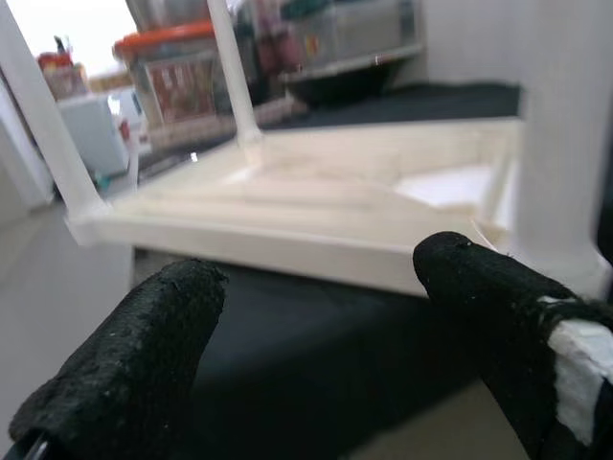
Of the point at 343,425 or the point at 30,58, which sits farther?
the point at 30,58

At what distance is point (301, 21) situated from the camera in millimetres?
1141

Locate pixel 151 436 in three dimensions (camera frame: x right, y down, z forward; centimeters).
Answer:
(-2.6, 3.3, 6.3)

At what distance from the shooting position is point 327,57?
109.5cm

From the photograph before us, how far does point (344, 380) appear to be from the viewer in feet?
0.894

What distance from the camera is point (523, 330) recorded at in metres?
0.066

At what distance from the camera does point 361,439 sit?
289 millimetres

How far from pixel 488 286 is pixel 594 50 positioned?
0.494ft

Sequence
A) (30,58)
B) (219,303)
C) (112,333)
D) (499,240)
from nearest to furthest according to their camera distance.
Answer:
(112,333) < (219,303) < (499,240) < (30,58)

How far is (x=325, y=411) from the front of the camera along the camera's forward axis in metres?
0.272

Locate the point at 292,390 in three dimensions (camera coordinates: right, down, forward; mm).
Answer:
(-12, 108, 260)

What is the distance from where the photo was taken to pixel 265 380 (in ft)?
0.832

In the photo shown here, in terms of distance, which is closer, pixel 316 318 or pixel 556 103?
pixel 556 103

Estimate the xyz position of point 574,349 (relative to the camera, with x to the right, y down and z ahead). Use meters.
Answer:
(0.039, 0.018, 0.057)

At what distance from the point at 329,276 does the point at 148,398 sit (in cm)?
25.4

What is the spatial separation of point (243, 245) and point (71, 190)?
0.863 ft

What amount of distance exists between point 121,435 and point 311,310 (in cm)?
23.4

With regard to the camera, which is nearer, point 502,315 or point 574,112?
point 502,315

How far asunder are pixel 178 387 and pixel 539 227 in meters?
0.203

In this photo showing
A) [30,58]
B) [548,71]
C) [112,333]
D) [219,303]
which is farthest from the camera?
[30,58]

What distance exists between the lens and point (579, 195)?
0.629 ft

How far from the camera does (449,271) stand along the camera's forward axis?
9.1cm

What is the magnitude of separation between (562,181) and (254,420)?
0.227 meters
